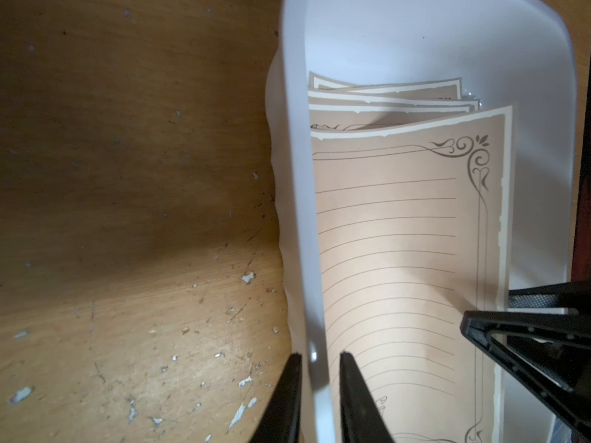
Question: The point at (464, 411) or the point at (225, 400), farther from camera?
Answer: The point at (464, 411).

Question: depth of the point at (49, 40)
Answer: ~11 cm.

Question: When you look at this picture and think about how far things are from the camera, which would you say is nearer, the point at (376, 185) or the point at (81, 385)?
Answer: The point at (81, 385).

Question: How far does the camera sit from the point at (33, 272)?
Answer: ~11 cm.

